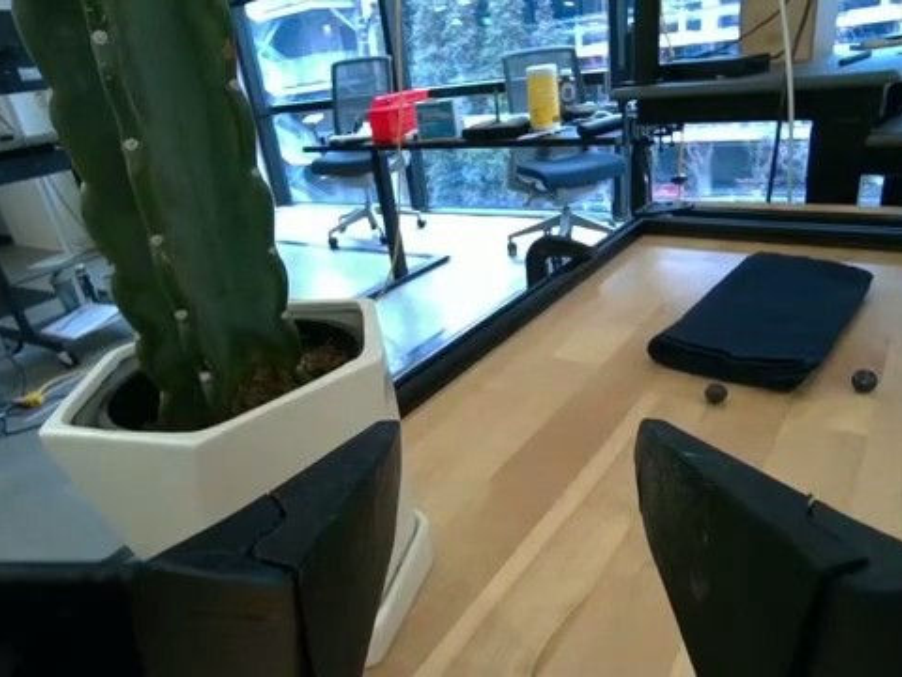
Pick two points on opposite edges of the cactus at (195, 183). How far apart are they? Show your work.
Real size ≈ 6.5 cm
Endpoints: (84, 222), (256, 162)
Apparent size = sqrt((256 - 84)^2 + (222 - 162)^2) = 182 px
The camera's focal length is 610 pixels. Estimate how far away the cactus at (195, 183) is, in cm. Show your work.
Distance = focal length * real size / apparent size = 610 * 6.5 / 182 = 21.8 cm
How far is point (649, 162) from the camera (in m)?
1.522
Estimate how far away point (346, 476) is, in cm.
8.1
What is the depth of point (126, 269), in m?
0.224
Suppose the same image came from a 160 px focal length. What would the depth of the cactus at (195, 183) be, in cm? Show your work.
Distance = focal length * real size / apparent size = 160 * 6.5 / 182 = 5.7 cm
